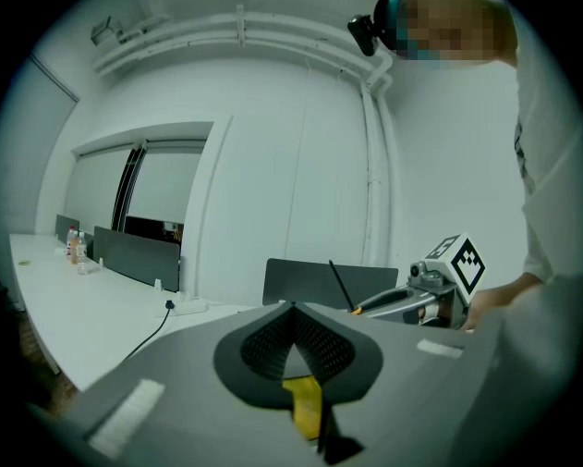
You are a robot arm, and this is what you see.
Okay, the point at [394, 236] versus the point at [281, 300]: which one's closer to the camera?
1: the point at [394, 236]
2: the point at [281, 300]
2
Okay, the point at [212, 246] versus the point at [329, 187]: which one's closer to the camera?
1: the point at [212, 246]
2: the point at [329, 187]
1
The point at [229, 133] — depth?
1: 160 millimetres
2: 340 millimetres
3: 722 millimetres
3
